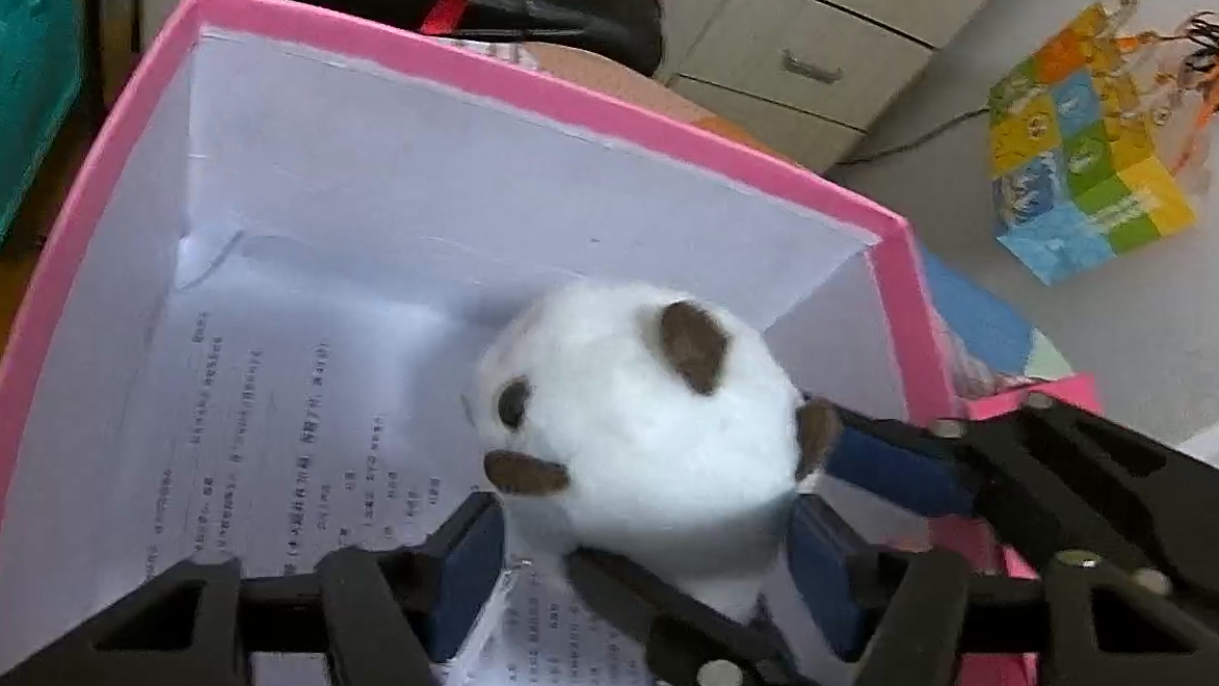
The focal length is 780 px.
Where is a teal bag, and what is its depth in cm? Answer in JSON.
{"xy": [2, 111], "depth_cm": 54.7}
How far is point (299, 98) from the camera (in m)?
0.17
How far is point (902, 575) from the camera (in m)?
0.10
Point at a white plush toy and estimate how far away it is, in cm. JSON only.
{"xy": [637, 421], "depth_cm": 13.7}
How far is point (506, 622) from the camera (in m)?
0.21
